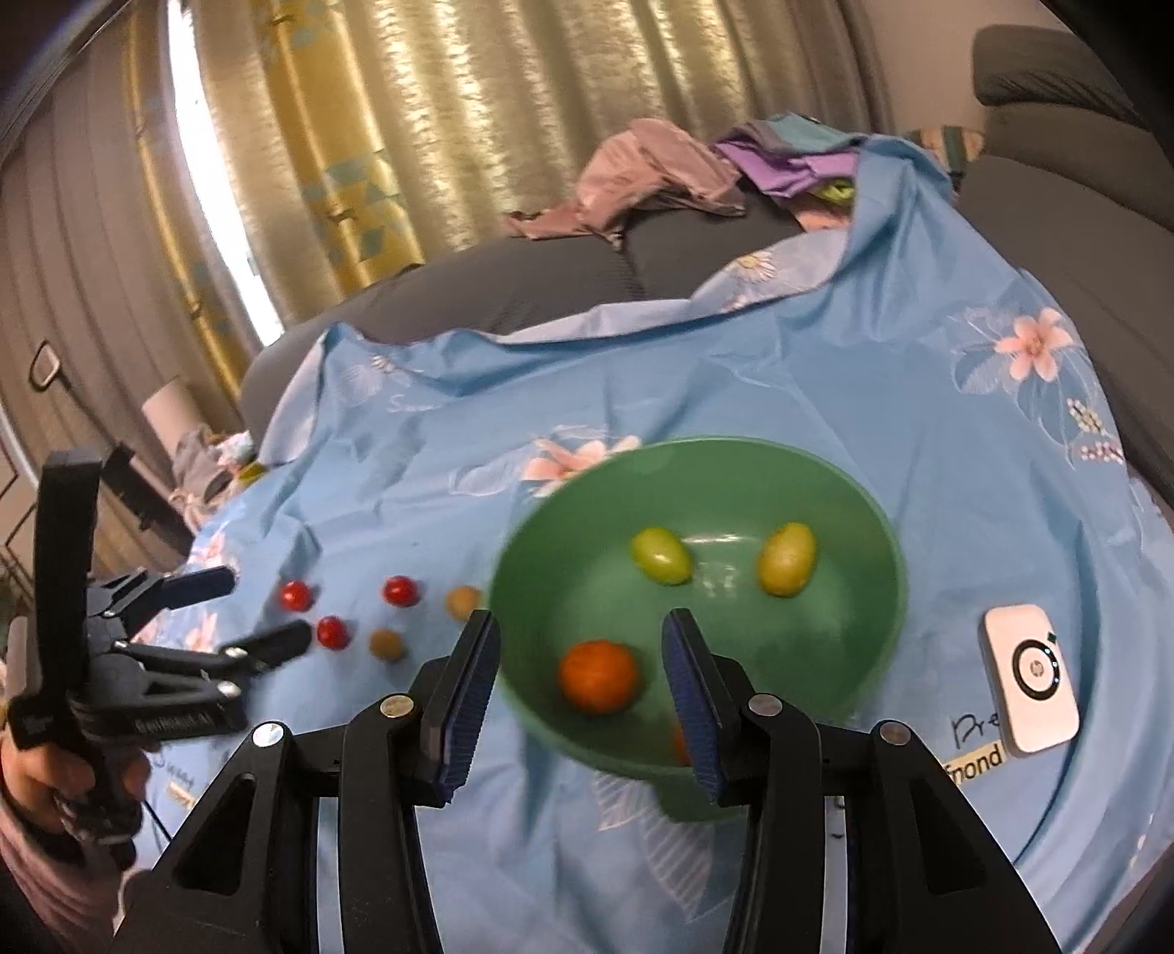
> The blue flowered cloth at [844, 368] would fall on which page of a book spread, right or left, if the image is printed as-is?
Right.
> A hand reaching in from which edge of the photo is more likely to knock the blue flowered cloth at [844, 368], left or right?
Right.
